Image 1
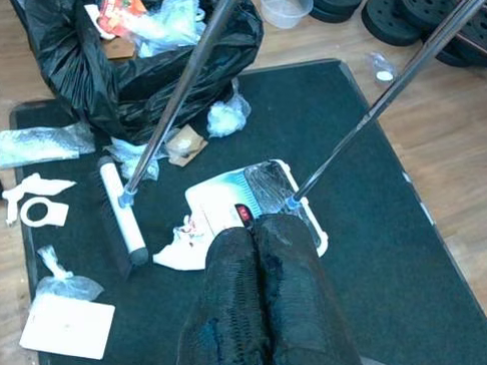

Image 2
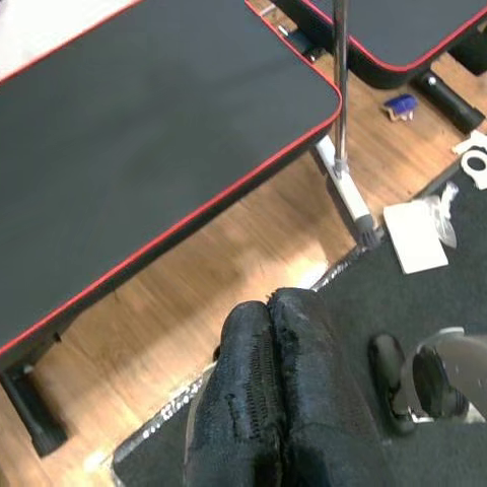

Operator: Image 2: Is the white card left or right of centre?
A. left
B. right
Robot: B.
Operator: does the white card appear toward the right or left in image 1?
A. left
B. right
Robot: A.
